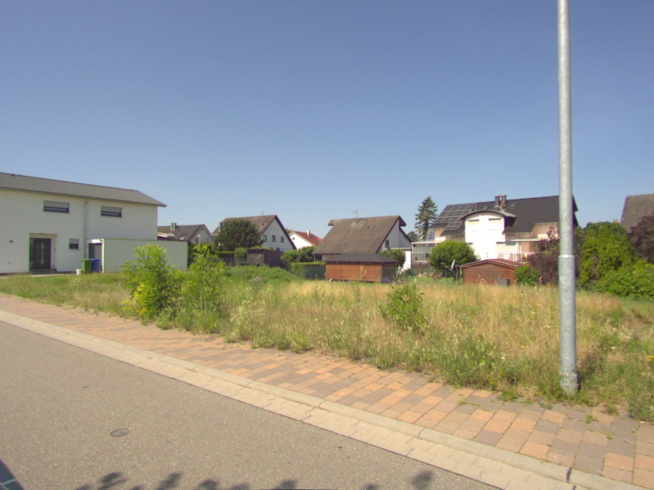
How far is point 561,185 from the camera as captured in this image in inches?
159

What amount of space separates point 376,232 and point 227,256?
23.2 m

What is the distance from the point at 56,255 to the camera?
28.4m

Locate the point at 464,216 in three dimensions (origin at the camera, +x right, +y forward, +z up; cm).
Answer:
(1730, 5299, 357)

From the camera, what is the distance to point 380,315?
13.3 metres

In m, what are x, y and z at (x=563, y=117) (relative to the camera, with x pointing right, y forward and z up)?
(2.27, 4.10, 1.20)

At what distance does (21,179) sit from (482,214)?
48111 millimetres

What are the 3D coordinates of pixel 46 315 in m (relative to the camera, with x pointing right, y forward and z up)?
(-6.92, 9.62, -1.69)

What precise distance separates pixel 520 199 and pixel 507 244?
8836 millimetres

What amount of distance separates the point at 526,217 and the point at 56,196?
49143 millimetres

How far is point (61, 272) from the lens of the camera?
28.5 meters

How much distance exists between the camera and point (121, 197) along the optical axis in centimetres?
3329

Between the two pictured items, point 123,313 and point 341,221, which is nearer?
point 123,313

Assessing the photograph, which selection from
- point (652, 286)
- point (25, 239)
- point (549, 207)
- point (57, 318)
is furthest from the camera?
point (549, 207)

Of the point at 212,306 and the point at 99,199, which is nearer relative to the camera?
the point at 212,306

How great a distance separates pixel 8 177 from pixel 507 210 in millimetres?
53487

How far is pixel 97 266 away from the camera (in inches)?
1103

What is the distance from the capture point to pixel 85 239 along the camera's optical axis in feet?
98.0

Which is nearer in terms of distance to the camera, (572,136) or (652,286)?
(572,136)

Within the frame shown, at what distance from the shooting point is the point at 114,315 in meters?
9.51

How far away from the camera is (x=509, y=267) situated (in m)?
31.7

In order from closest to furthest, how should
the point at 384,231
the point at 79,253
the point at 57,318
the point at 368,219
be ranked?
the point at 57,318, the point at 79,253, the point at 384,231, the point at 368,219

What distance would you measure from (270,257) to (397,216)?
29285 millimetres
